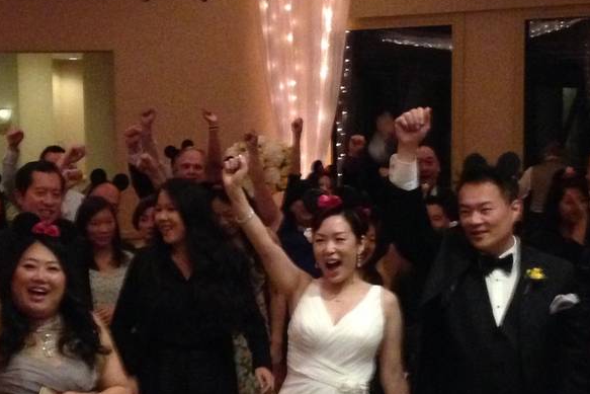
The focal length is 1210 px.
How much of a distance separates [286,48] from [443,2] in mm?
1429

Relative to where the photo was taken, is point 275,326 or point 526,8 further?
point 526,8

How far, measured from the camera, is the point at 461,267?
3.60m

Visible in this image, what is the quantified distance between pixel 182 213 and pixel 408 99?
6.64 metres

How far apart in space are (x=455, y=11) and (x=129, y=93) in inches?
115

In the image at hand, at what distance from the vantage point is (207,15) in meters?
10.9

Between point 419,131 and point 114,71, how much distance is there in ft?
23.3

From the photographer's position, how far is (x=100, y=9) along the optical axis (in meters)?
10.5

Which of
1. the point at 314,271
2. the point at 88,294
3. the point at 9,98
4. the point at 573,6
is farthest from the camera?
the point at 9,98

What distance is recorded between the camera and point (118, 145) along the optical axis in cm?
1058

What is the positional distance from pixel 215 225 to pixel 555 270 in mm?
1497

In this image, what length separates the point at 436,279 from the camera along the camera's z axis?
3.61 meters

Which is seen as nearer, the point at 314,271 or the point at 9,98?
the point at 314,271

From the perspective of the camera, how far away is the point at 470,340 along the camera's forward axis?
11.6ft

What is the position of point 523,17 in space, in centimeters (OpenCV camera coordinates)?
(190, -149, 1023)

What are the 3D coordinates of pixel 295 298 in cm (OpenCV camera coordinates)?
(0, 34, 413)

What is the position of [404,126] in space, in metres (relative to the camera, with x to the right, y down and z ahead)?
(0.34, -0.22, 3.82)

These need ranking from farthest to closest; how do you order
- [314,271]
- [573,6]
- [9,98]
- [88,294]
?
1. [9,98]
2. [573,6]
3. [314,271]
4. [88,294]

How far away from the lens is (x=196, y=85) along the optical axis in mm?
10828

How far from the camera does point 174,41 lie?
1077 cm

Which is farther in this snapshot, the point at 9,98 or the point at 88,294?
the point at 9,98

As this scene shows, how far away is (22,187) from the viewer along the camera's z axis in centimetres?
514

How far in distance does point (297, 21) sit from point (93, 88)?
7.25 feet
